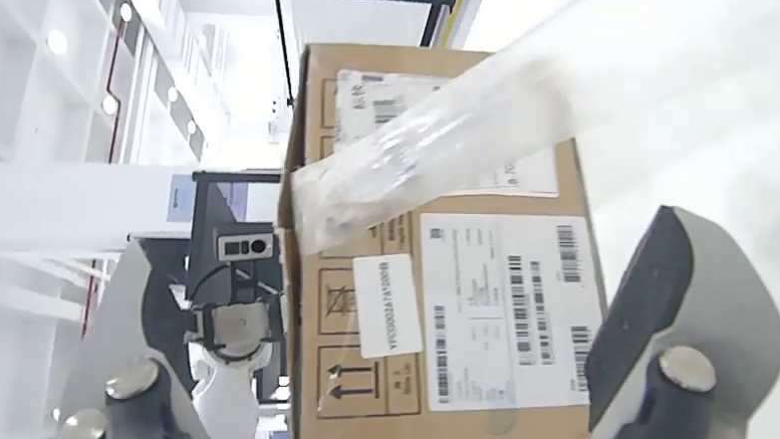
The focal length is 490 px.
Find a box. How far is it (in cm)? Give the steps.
Position in the image: (444, 343)
Edge pixels: (285, 263), (592, 244)
Apparent span = sqrt((592 - 285)**2 + (263 - 244)**2) = 308 px
Physical span ~ 16.9 cm
Depth = focal length * physical span / apparent span = 490 * 16.9 / 308 = 26.9 cm
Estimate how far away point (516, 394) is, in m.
0.242
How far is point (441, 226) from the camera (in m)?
0.263
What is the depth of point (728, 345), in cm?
7.6
